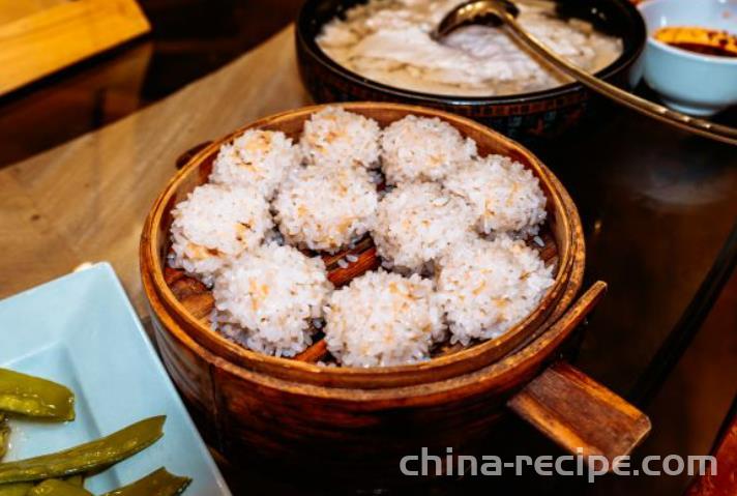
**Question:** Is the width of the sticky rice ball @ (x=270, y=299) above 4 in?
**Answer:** No

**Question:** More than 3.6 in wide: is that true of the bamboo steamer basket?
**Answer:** Yes

